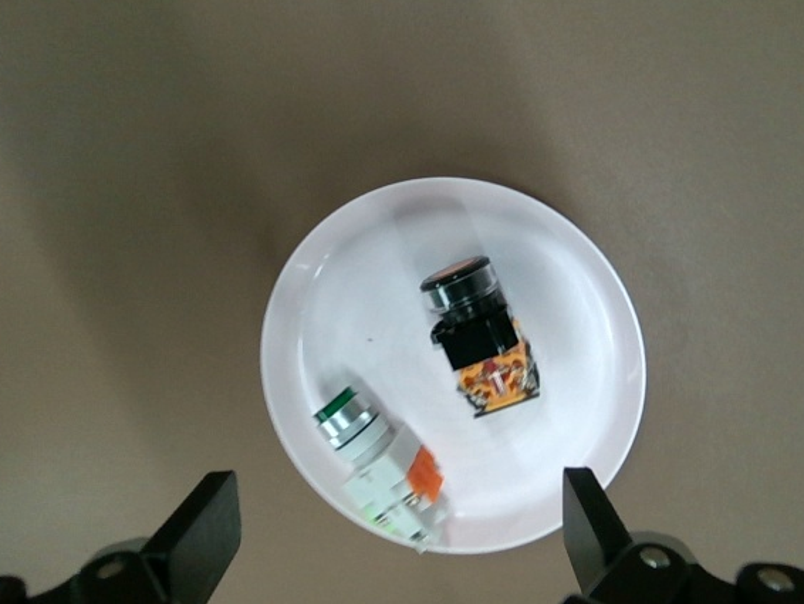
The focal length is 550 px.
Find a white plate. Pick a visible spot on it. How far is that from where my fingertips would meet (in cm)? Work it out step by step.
Where the fingertips would meet: at (400, 478), depth: about 16.4 cm
White plate: at (350, 321), depth: about 28.1 cm
Forward = object depth - fingertip depth = 28.1 - 16.4 = 11.7 cm
Right of the fingertips: about -3.3 cm
Down from the fingertips: about -3.7 cm
Straight-line distance = sqrt(forward^2 + right^2 + down^2) = sqrt(11.7^2 + (-3.3)^2 + (-3.7)^2) = 12.7 cm
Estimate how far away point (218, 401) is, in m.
0.303
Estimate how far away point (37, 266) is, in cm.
31.2
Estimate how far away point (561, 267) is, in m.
0.256
